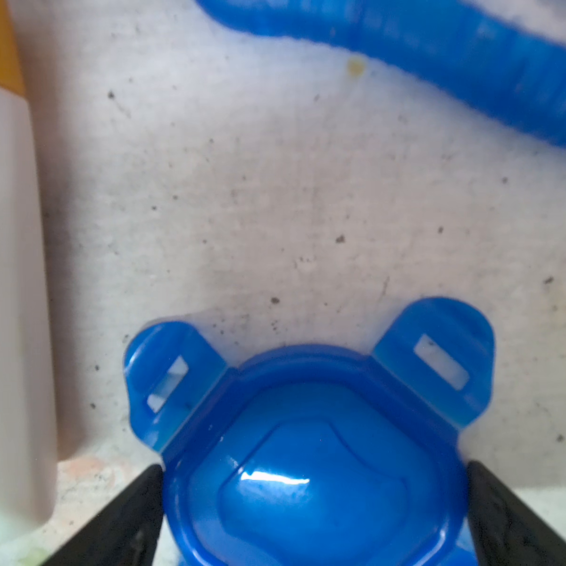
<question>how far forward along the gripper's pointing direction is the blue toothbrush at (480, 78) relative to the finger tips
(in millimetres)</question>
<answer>approx. 11 millimetres</answer>
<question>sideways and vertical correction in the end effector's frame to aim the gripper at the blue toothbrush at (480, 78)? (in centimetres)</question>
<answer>3.3 centimetres to the right / 9.6 centimetres up</answer>
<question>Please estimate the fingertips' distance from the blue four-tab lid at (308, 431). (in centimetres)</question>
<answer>approx. 2.2 centimetres</answer>
